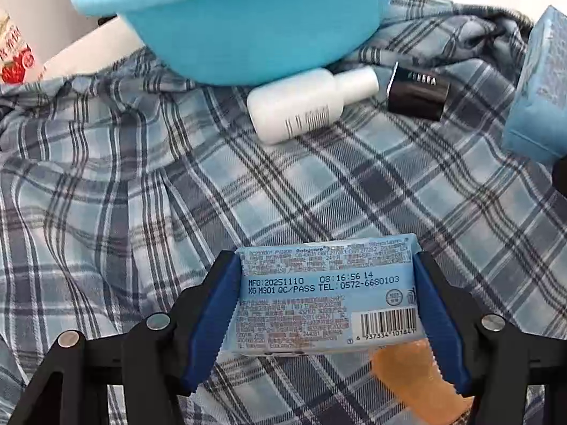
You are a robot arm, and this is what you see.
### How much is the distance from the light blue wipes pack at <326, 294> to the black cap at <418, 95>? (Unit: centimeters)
Looks like 15.5 centimeters.

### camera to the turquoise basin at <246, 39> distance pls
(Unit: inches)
Maybe 7.3 inches.

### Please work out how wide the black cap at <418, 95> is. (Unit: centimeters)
Best guess: 4.1 centimeters.

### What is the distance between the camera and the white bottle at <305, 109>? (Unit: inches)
It's 8.1 inches away.

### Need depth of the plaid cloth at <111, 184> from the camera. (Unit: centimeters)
The camera is 21.6 centimeters from the plaid cloth at <111, 184>.

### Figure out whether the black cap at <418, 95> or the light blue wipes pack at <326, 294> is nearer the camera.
The light blue wipes pack is closest.

